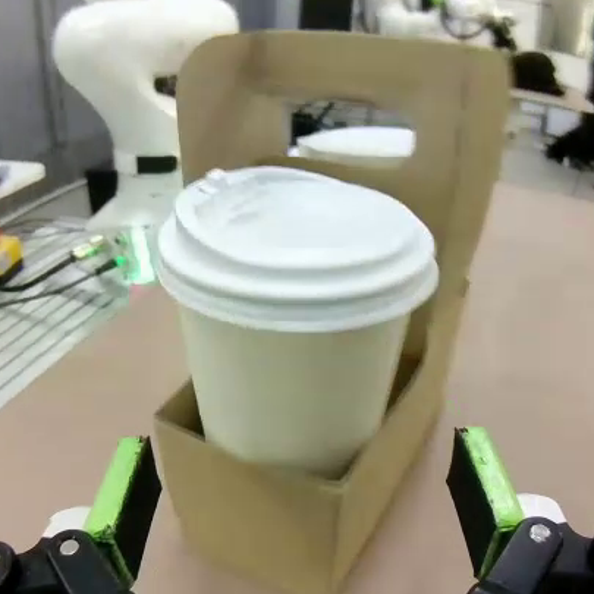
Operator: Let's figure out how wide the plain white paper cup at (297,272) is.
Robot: 8.2 cm.
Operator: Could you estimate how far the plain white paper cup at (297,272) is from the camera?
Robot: 13.7 cm.
